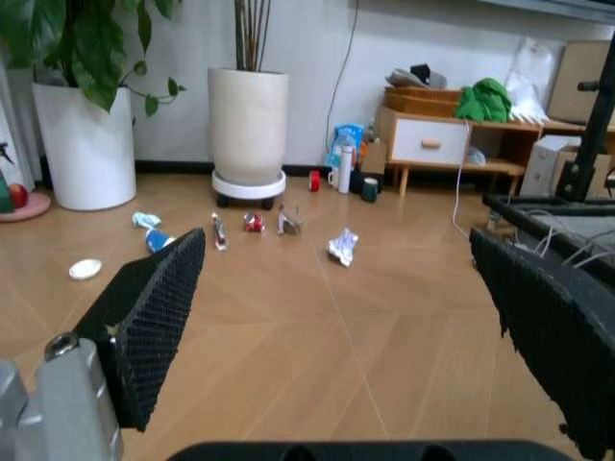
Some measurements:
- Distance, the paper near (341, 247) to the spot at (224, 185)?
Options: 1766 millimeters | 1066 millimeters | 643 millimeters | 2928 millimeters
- 643 millimeters
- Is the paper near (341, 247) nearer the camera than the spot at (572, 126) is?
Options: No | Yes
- Yes
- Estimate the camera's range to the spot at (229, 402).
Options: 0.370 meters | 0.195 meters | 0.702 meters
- 0.702 meters
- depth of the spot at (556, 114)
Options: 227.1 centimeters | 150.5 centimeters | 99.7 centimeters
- 227.1 centimeters
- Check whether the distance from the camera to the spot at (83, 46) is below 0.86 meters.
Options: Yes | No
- No
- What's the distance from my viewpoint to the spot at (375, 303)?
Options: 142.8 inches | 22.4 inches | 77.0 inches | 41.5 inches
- 41.5 inches
